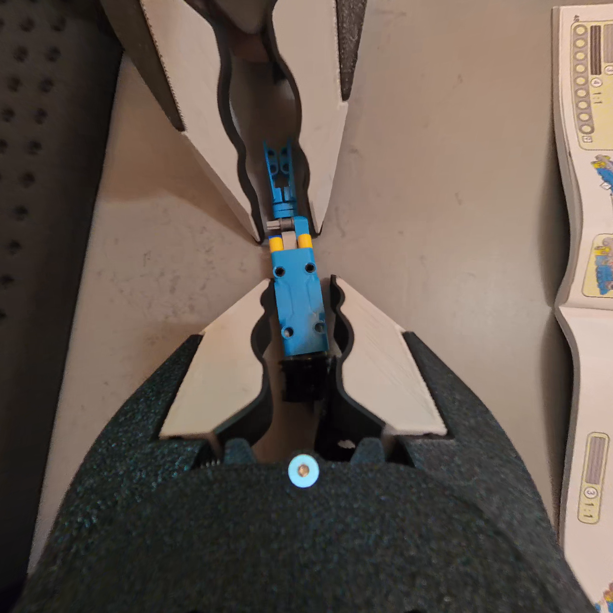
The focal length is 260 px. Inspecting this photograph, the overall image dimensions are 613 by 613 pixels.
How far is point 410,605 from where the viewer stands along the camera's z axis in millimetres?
37

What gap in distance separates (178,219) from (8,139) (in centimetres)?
11.7

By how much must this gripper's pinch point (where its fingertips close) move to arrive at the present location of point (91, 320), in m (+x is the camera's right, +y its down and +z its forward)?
(-0.142, 0.024, 0.019)

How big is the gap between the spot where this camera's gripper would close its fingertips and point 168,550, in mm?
125

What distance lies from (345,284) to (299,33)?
100mm

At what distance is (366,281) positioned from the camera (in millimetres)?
156

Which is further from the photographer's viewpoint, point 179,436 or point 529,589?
point 179,436

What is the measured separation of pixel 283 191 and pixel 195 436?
13.9 cm

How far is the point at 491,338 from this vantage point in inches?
5.76

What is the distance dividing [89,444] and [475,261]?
26.3 cm

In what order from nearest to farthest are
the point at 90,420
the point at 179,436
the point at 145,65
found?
the point at 179,436 → the point at 145,65 → the point at 90,420

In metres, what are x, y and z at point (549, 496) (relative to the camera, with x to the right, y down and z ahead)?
(0.128, 0.100, 0.136)

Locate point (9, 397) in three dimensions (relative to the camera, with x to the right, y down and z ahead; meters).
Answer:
(-0.175, 0.054, 0.152)

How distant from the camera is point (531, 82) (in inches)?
6.17

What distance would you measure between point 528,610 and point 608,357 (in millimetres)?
150

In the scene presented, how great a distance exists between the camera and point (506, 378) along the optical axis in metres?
0.143

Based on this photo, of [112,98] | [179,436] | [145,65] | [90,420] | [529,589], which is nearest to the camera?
[529,589]

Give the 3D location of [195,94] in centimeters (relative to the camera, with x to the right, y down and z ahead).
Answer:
(-4.7, -9.0, 10.9)

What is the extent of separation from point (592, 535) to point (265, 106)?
1.004ft

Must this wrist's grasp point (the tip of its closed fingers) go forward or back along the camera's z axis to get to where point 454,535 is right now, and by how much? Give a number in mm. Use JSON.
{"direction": "back", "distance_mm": 109}

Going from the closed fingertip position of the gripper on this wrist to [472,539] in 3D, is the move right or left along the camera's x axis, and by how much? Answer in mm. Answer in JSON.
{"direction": "right", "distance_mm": 28}

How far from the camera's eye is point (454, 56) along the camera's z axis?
163 mm

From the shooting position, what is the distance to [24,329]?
0.156 meters

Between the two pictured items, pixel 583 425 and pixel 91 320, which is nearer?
pixel 583 425

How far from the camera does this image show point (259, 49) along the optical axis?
138mm

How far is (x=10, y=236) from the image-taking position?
0.521ft
